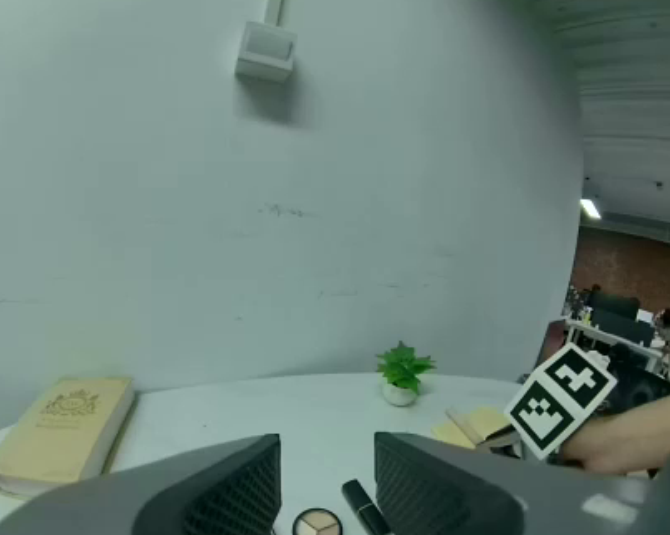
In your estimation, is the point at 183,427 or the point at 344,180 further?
the point at 344,180

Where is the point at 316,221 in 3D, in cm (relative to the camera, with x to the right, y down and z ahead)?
(-3.4, -8.5, 46.9)

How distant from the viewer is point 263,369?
450mm

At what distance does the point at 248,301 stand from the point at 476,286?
690 millimetres

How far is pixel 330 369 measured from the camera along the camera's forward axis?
1.714 feet

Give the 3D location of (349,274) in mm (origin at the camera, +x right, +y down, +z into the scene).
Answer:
(31, 15, 518)

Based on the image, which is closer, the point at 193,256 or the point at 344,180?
the point at 193,256

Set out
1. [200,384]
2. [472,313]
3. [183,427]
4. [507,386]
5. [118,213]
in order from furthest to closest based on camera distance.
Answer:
[472,313] > [507,386] > [200,384] > [118,213] > [183,427]

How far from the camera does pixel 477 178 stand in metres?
0.679

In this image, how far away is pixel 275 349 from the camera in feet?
1.501

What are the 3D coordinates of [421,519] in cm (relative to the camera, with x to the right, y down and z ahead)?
(3.0, 8.1, 5.4)

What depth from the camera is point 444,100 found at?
58.1 centimetres

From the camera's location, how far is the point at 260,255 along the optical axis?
42.7cm

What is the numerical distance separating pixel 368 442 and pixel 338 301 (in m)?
0.281

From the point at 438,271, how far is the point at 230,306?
20.36 inches

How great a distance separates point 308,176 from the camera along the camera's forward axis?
0.450 m

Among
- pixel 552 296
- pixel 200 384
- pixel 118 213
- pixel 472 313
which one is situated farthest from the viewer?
pixel 552 296

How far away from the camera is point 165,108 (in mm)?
324

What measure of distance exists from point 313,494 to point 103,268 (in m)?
0.438

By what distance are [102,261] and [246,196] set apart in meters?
0.252

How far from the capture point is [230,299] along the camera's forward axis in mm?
410

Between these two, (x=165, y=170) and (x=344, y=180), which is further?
(x=344, y=180)

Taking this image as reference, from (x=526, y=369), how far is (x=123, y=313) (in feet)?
5.833
